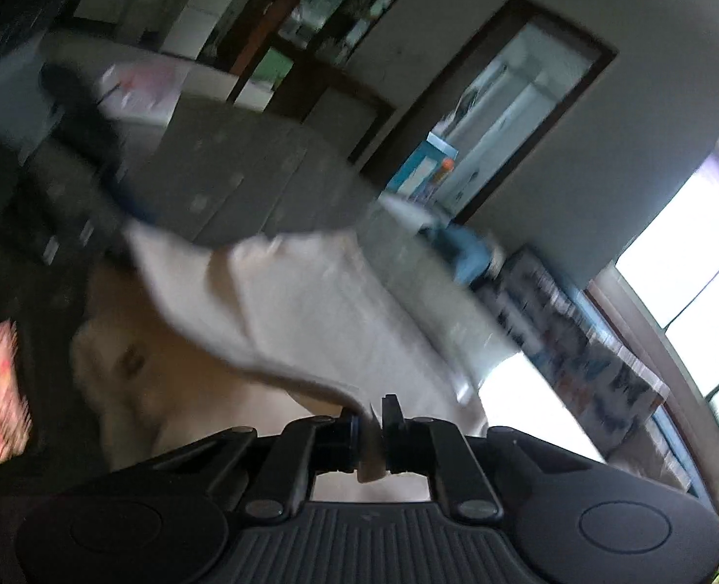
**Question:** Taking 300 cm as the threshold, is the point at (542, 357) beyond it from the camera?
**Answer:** nope

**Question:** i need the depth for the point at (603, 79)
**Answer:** The estimated depth of the point at (603, 79) from the camera is 150 cm.

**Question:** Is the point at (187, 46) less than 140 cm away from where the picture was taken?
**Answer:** nope

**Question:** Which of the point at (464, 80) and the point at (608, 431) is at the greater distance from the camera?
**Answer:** Out of the point at (464, 80) and the point at (608, 431), the one further from the camera is the point at (464, 80).

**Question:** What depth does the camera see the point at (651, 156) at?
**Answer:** The point at (651, 156) lies at roughly 142 cm from the camera.

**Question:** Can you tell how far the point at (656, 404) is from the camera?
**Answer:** The point at (656, 404) lies at roughly 133 cm from the camera.

